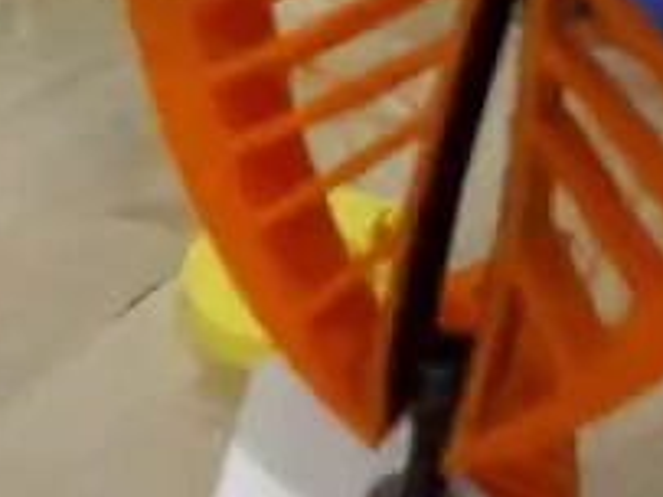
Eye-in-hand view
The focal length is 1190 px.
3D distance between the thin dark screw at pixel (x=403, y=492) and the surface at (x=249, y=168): 0.05 meters
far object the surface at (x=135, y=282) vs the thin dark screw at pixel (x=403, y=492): the surface at (x=135, y=282)
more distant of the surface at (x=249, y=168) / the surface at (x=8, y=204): the surface at (x=8, y=204)
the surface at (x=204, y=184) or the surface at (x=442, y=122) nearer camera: the surface at (x=442, y=122)
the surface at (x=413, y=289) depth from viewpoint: 0.15 meters
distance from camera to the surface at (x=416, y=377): 0.16 meters
